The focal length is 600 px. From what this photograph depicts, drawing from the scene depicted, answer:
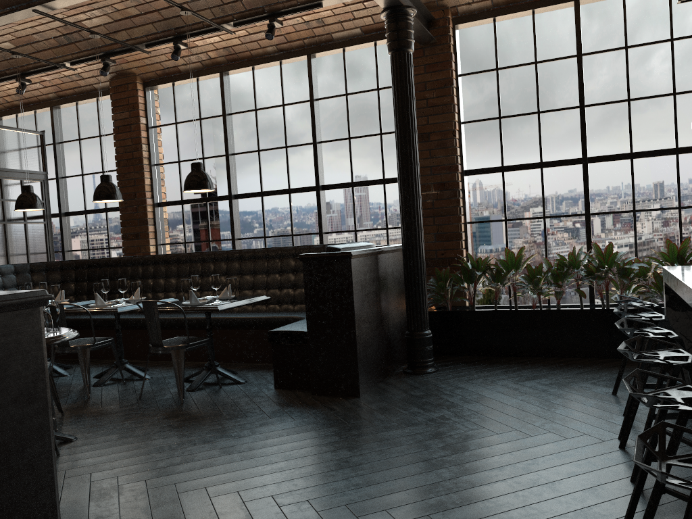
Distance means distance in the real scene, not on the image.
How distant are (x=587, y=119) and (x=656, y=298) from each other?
1.88m

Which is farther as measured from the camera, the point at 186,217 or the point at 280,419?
the point at 186,217

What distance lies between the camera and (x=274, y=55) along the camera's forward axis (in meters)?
7.19

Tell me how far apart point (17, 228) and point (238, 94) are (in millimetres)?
3614

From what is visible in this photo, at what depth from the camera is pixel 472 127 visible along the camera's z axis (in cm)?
641

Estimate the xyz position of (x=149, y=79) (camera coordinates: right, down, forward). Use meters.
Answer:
(-2.60, -2.38, 7.93)

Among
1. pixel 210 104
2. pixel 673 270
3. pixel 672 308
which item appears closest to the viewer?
pixel 673 270

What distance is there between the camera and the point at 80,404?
509cm

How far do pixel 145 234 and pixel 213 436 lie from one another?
4607 mm

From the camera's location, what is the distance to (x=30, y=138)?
8.47 m

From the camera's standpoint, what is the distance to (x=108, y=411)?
15.8ft

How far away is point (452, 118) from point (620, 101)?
161cm

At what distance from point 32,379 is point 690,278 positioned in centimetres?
336

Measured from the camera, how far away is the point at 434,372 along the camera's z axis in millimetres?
5376

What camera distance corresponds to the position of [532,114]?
6.15m

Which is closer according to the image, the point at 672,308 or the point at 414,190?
the point at 672,308

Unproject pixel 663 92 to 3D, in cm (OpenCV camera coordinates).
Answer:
(302, -159, 569)

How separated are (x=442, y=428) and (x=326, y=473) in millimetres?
942

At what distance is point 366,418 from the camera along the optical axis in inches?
164

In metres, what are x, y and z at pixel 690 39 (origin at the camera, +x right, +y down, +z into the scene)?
(3.20, -2.05, 5.58)

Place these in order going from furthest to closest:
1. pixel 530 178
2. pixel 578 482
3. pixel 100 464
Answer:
pixel 530 178 > pixel 100 464 > pixel 578 482

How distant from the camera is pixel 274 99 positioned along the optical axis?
7.31 meters
